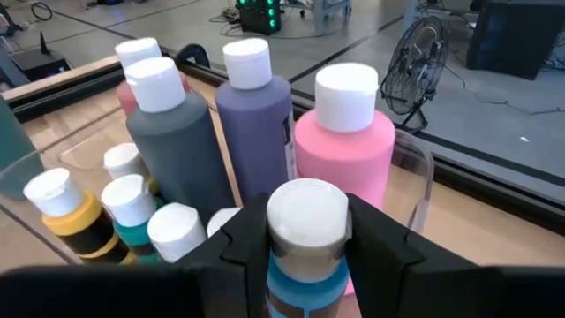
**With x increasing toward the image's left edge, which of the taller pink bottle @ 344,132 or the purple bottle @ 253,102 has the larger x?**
The purple bottle.

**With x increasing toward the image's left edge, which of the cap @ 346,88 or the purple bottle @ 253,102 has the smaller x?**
The cap.

